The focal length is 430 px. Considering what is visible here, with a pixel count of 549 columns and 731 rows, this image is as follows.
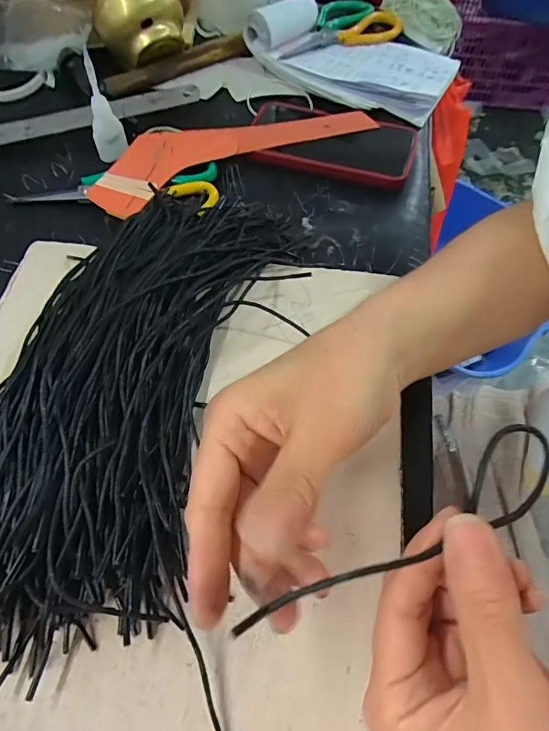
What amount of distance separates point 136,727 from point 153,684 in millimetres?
18

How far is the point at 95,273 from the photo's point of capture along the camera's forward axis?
0.291 metres

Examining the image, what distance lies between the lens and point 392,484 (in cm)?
26.3

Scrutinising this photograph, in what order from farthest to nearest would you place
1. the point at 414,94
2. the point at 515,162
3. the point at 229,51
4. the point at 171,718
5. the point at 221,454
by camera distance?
the point at 515,162, the point at 229,51, the point at 414,94, the point at 171,718, the point at 221,454

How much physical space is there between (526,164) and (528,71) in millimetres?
508

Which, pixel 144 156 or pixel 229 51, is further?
pixel 229 51

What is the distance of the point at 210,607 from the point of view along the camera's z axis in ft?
0.505

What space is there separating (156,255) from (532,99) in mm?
2342

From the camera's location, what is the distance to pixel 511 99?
1.919m

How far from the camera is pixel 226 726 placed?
206 mm

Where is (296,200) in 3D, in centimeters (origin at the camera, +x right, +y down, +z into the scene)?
(2.1, -15.8, 41.5)

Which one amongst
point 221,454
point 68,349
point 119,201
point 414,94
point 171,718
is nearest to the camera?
point 221,454

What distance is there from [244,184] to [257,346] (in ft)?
0.656

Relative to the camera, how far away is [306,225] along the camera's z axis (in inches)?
15.60

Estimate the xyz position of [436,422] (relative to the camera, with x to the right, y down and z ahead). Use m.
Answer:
(0.149, 0.053, 0.399)

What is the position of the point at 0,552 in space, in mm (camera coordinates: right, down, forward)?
(-137, 93, 216)

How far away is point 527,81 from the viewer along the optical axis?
6.145 ft

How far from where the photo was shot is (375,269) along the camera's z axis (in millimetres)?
371

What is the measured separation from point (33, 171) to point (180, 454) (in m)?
0.356

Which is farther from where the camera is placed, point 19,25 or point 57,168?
point 19,25

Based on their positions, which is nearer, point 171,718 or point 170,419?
point 171,718

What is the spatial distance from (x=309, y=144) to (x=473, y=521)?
1.307ft

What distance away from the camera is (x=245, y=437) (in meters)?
0.173
